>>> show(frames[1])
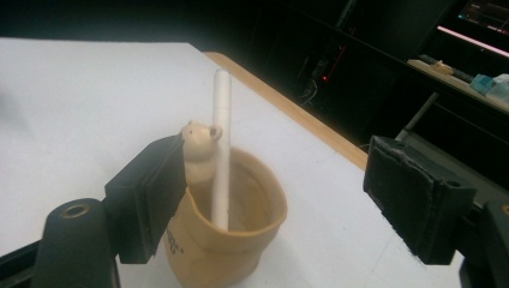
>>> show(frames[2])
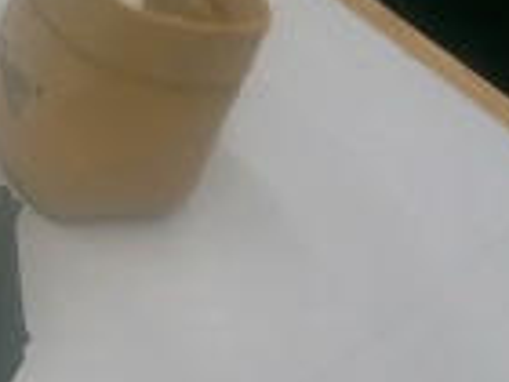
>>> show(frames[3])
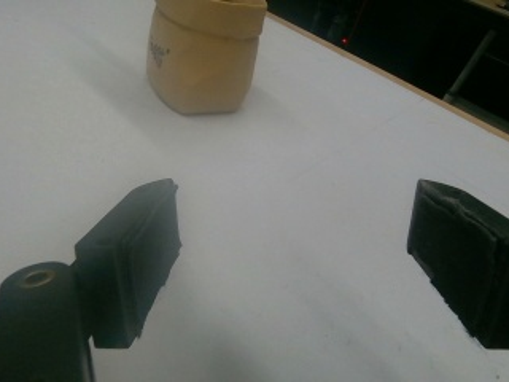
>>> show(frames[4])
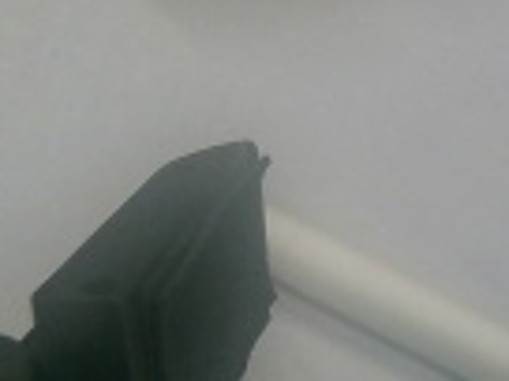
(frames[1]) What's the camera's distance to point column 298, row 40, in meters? 1.520
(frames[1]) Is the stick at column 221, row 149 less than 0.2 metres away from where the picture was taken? yes
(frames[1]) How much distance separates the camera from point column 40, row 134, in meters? 0.247
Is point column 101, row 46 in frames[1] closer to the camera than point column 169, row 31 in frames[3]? no
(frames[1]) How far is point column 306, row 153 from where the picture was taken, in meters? 0.374
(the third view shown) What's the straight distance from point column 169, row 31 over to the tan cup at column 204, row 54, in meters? 0.026
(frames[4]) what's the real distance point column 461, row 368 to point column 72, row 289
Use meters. 0.102
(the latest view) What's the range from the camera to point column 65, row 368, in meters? 0.072
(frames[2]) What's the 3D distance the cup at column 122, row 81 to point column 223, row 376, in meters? 0.088
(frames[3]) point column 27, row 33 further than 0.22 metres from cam yes
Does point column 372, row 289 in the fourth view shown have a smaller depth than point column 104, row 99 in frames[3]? yes
